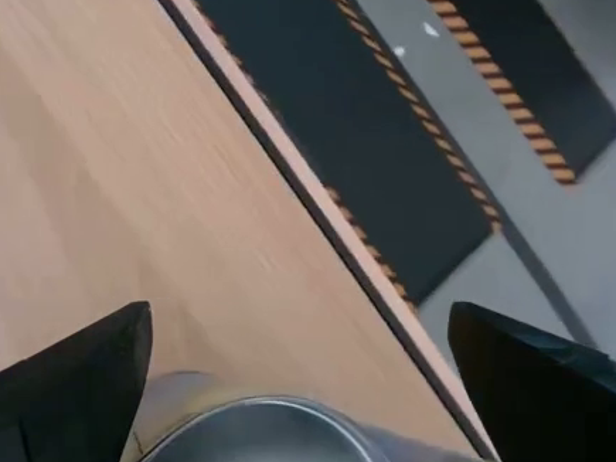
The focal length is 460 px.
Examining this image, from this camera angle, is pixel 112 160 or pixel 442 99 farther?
pixel 442 99

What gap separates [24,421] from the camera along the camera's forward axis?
5.5 centimetres

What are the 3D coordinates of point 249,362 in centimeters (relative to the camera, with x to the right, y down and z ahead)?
(-2.5, 5.5, 19.1)

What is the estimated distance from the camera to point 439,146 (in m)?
1.458

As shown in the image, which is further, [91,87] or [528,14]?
[528,14]

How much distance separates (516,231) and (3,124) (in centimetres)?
157.3

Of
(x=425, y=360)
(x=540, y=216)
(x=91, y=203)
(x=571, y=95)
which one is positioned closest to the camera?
(x=91, y=203)

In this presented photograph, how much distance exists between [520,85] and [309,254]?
1724 millimetres

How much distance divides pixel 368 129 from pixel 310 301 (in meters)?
1.212

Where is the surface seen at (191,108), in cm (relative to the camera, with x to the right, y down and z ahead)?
(-5.3, -5.6, 20.6)

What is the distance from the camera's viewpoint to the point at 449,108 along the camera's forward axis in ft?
4.992

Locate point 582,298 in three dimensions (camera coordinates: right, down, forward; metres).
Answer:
(0.907, 0.225, 1.606)

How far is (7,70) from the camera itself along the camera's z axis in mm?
177

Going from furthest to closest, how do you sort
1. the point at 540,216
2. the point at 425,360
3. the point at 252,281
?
the point at 540,216
the point at 425,360
the point at 252,281

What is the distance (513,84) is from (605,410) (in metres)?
1.815

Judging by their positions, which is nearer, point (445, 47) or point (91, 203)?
point (91, 203)

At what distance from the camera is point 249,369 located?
19.0 cm

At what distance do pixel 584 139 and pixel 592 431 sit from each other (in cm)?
197.0

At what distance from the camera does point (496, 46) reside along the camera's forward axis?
1.679 metres

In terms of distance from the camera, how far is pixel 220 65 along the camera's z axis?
242 millimetres

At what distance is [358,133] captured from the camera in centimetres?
134.5

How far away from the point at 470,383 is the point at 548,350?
0.023m

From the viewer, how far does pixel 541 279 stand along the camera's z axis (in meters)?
1.532
